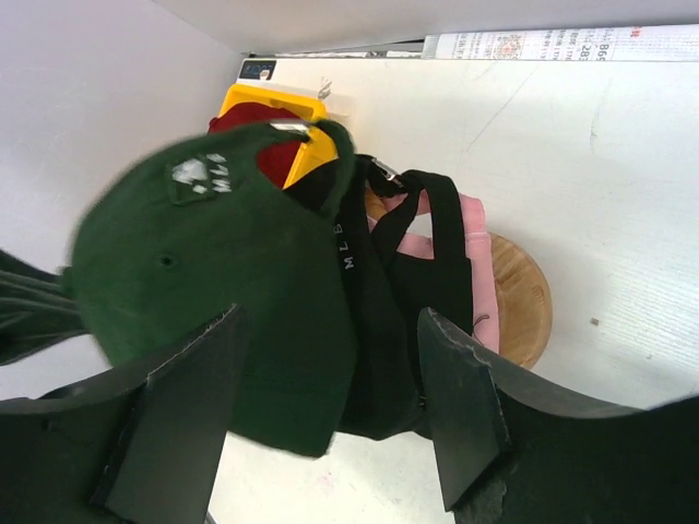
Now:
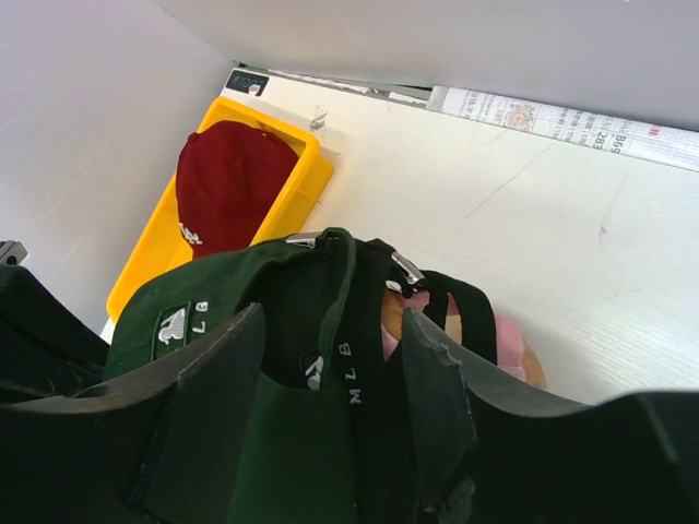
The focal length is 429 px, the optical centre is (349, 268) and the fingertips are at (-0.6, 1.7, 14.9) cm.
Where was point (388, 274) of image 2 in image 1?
[367, 175]
